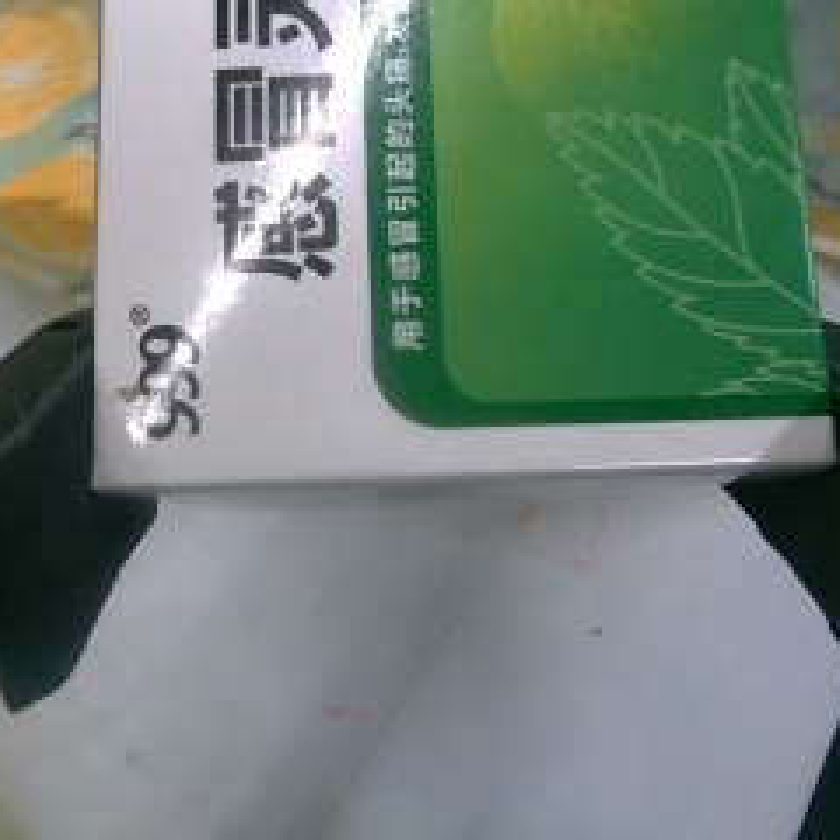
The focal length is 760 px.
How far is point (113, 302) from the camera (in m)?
0.072
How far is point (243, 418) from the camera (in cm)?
6.9
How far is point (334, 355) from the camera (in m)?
0.070
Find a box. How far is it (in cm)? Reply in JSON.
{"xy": [456, 274], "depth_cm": 7.1}
